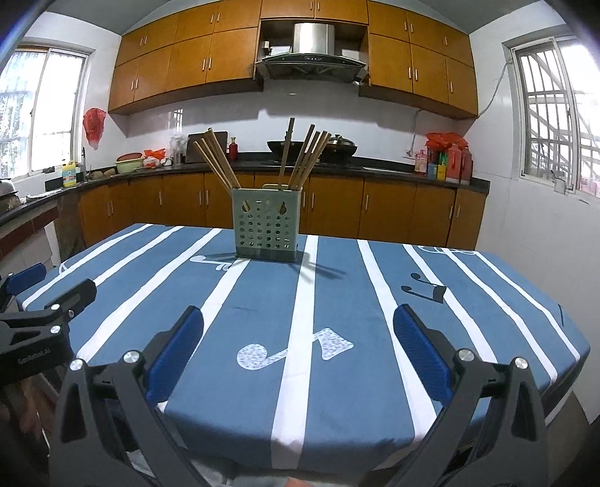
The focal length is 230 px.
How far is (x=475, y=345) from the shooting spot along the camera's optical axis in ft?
0.747

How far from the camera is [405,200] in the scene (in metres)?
1.534

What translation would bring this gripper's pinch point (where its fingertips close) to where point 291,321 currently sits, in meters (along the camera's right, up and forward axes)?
(-0.011, -0.066, 0.164)

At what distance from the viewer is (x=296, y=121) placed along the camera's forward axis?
1.862 metres

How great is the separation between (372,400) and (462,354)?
16.3cm

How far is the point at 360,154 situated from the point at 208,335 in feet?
6.718

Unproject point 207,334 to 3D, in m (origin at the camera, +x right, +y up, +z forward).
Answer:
(-0.113, -0.111, 0.254)

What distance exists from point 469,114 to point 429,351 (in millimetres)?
2373

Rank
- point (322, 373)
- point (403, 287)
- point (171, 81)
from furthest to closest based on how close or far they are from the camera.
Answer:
point (171, 81)
point (403, 287)
point (322, 373)

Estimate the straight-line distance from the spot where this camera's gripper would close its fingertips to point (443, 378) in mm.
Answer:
86

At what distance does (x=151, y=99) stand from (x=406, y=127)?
8.015 ft

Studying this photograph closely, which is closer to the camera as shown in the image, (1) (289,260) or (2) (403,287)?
(2) (403,287)

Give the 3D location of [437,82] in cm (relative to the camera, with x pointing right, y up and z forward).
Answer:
(117.1, 137.4, 132.9)

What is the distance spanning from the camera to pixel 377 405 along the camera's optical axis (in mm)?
173

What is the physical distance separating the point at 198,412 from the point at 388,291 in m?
0.333

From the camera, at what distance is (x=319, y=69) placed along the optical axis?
145.5cm

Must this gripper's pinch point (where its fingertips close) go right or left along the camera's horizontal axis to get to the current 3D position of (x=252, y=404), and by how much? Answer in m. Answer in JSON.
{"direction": "left", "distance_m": 0.044}

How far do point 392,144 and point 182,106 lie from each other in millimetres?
2099

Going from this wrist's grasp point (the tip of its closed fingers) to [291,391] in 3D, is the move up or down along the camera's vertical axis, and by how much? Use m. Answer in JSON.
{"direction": "down", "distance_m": 0.106}

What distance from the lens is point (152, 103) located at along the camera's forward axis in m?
1.617

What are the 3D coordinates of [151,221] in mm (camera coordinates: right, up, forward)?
(-1226, 189, 1631)

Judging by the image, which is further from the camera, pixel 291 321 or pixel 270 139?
pixel 270 139

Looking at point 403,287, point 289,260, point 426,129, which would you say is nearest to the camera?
point 403,287

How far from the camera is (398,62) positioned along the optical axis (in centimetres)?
130.2

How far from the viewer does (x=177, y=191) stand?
154.4cm

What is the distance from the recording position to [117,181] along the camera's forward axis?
1.366 meters
